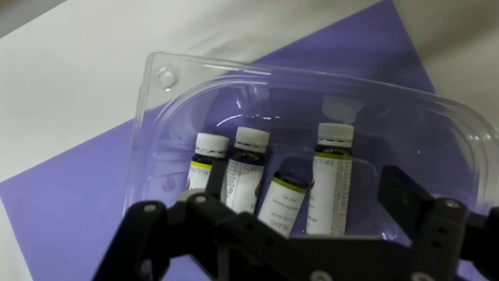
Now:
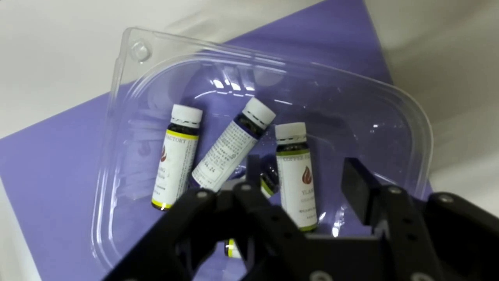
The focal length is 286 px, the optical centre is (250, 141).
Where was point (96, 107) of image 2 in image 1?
[115, 138]
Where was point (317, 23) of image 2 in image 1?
[349, 37]
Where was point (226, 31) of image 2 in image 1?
[252, 50]
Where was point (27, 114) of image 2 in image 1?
[41, 149]
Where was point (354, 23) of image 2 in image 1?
[390, 35]
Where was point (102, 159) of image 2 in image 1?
[122, 194]
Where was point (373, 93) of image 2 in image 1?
[417, 108]
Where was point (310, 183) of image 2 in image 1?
moved
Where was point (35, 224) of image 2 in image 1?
[50, 269]
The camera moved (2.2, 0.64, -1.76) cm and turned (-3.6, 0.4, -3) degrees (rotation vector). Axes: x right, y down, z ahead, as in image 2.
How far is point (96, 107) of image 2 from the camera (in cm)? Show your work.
Same point in image 1: (115, 138)
Lens distortion: small
With the camera's turn undone = (115, 138) rotated by (3.6, -0.4, 3) degrees = (113, 113)
Shift in x = 113 - 96 = 17 px
Pixels from centre = 113 - 250 = -137 px
Depth = (focal length * move right - pixels from centre * move ahead) / shift = (286 * 2.2 - (-137) * (-1.76)) / 17 = (629.2 - 241.12) / 17 = 388.08 / 17 = 22.8 cm
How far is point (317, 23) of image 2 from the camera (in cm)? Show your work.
Same point in image 1: (349, 37)
Lens distortion: small
With the camera's turn undone = (349, 37) rotated by (3.6, -0.4, 3) degrees = (355, 22)
Shift in x = 355 - 317 = 38 px
Pixels from centre = 355 - 250 = 105 px
Depth = (focal length * move right - pixels from centre * move ahead) / shift = (286 * 2.2 - 105 * (-1.76)) / 38 = (629.2 - (-184.8)) / 38 = 814 / 38 = 21.4 cm
